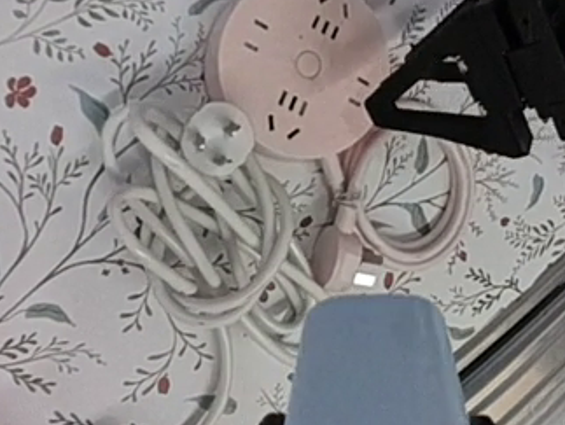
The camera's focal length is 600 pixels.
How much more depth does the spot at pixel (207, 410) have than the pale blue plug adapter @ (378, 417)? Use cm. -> 26.3 centimeters.
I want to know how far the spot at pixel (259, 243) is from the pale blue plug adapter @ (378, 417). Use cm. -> 22.3 centimeters.
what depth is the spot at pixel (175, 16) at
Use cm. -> 30.5 centimeters.
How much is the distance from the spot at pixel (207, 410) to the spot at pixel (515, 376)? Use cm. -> 24.3 centimeters.
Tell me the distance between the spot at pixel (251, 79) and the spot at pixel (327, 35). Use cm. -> 5.0 centimeters.
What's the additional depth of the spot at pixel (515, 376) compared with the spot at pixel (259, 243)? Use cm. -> 13.4 centimeters.
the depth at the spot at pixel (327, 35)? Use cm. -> 30.8 centimeters.
